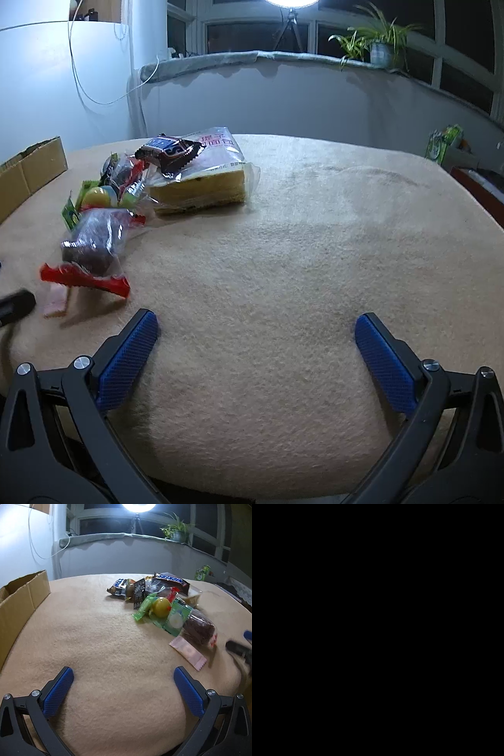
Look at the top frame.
Say how far the spot at pixel 89,318 is from the bagged yellow cake at 206,182. -> 12.9 cm.
I'm trying to figure out if the bagged yellow cake at 206,182 or the spot at pixel 89,318 is closer to the camera. Which? -> The spot at pixel 89,318.
Give the range difference of the spot at pixel 435,142 relative to the spot at pixel 109,259. -> 48.3 cm.
Along the viewing direction, how far away is the spot at pixel 358,306? -> 11.9 cm.
How far from the camera would you say the spot at pixel 65,365 is? -> 8.6 cm.
distance from camera to the spot at pixel 288,49? -> 59.1 cm.
